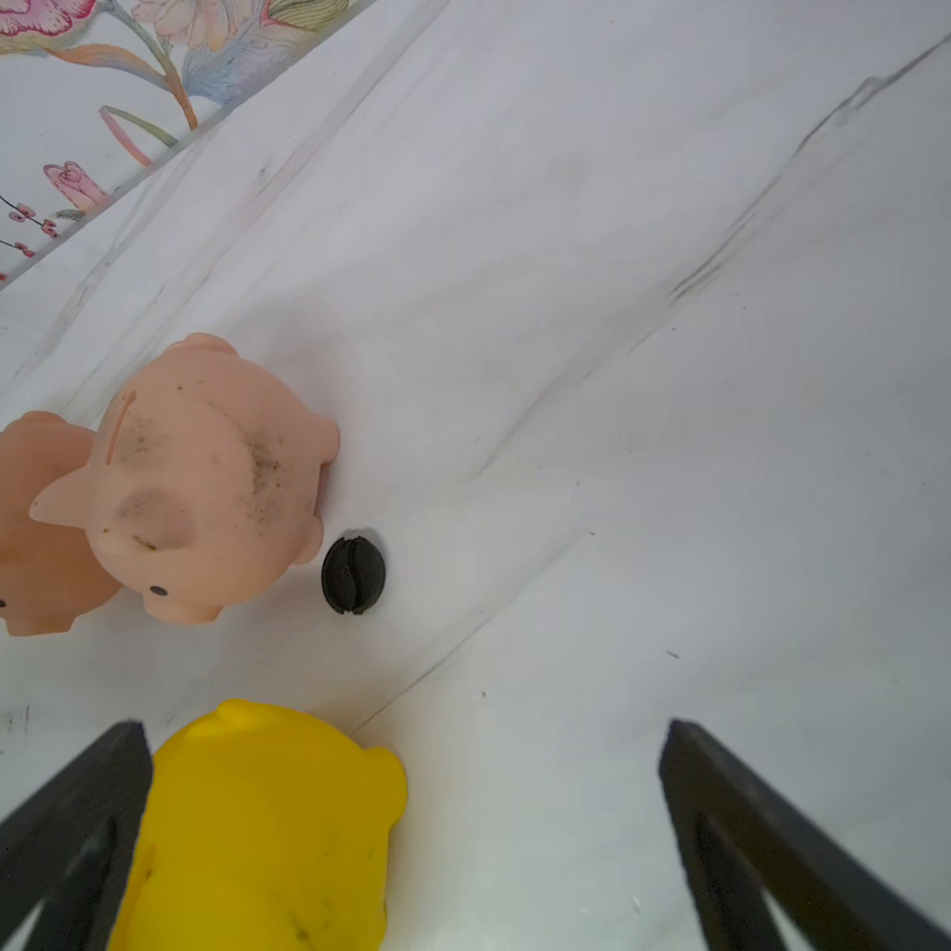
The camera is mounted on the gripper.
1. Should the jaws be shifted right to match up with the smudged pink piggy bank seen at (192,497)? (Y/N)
N.
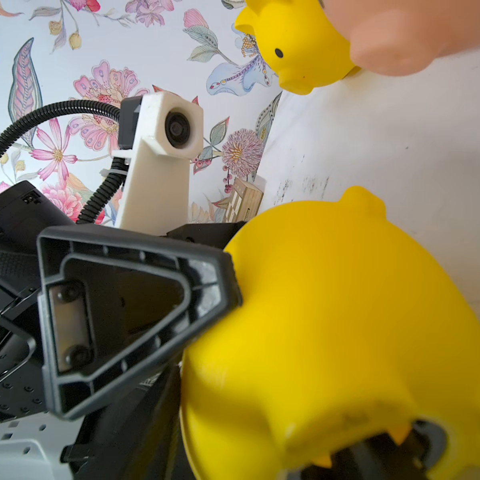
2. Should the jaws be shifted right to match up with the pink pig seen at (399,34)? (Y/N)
Y.
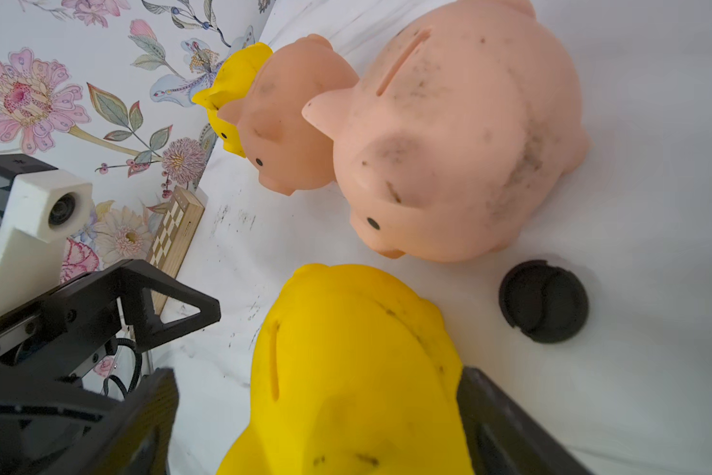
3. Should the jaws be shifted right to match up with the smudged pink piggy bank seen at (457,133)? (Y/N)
Y.
